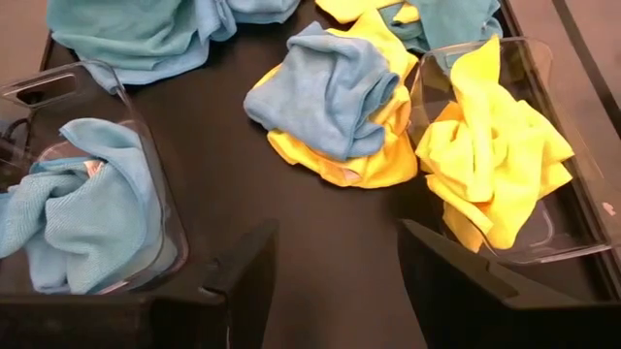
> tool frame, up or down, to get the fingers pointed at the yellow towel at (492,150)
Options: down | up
down
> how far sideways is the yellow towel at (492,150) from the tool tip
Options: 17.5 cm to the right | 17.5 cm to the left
17.5 cm to the right
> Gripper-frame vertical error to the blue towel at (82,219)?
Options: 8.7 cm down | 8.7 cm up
8.7 cm down
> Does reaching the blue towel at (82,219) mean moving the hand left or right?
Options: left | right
left
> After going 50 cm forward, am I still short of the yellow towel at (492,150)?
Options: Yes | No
No
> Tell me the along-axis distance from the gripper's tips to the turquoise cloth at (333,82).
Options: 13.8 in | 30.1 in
13.8 in
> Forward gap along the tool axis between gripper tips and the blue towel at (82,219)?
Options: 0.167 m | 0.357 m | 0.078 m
0.167 m
